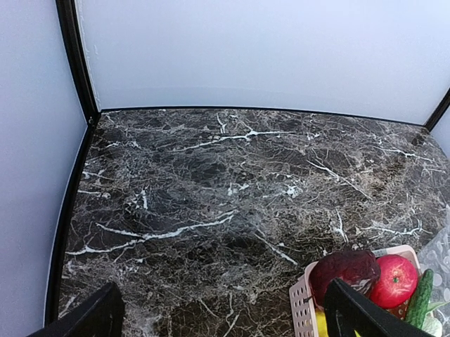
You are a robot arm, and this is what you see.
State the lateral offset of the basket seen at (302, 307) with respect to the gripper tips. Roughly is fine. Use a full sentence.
I need to move sideways to line up with the basket seen at (302, 307), and the move is 10 centimeters right.
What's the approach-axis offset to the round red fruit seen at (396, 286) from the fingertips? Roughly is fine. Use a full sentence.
Looking down the gripper's axis, the fingertips are behind the round red fruit seen at (396, 286) by 8 centimeters.
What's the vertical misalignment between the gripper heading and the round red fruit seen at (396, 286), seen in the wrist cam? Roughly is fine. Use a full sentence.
Viewed through the wrist-mounted camera, the round red fruit seen at (396, 286) is displaced vertically from the gripper's boresight by 13 centimeters down.
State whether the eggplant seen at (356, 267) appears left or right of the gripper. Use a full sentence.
To reach the eggplant seen at (356, 267), the hand has to go right.
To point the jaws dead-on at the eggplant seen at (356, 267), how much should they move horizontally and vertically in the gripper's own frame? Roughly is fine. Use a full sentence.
The alignment correction needed for the eggplant seen at (356, 267) in the tool frame is 14 centimeters right and 9 centimeters down.
